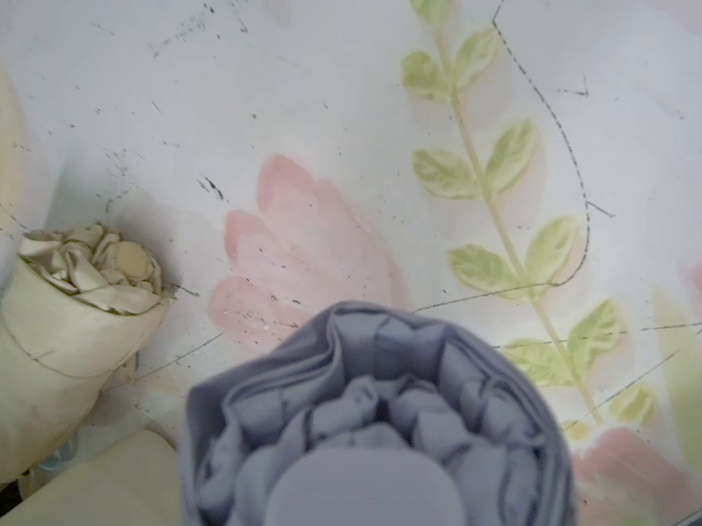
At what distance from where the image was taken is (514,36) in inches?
6.81

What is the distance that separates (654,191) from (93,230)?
0.263m

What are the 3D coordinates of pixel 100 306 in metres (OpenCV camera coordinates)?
(-0.113, 0.019, 0.209)

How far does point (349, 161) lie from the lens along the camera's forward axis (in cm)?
20.6

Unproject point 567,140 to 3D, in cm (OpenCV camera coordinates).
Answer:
(9.0, -4.7, 17.7)

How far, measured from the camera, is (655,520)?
21.5 centimetres

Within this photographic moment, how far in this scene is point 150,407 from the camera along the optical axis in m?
0.286

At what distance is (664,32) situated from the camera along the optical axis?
158 mm

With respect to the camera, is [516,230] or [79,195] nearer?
[516,230]

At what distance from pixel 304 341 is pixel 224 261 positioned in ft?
0.578

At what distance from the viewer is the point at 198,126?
0.737 ft

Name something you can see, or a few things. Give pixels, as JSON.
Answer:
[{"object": "lilac folded umbrella", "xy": [382, 496]}]

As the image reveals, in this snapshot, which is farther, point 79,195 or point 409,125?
point 79,195

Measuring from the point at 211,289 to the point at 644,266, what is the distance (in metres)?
0.213

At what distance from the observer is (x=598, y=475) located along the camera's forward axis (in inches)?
8.28

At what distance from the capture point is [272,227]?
0.227 meters

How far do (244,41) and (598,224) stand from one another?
0.175 meters

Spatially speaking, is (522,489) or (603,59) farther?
(603,59)
